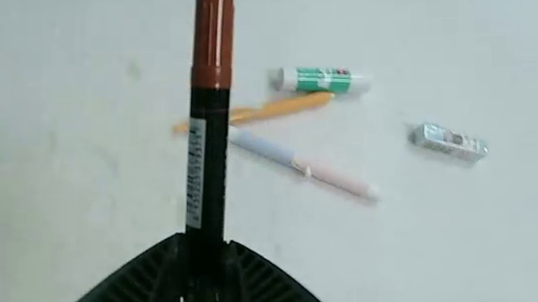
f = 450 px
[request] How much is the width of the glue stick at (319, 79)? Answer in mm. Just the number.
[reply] 21
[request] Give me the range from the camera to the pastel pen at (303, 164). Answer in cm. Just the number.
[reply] 36.4
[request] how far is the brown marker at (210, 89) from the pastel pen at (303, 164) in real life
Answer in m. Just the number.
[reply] 0.264
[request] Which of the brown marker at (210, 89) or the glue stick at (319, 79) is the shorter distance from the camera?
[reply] brown marker
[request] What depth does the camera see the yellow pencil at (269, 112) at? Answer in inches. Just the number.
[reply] 14.8
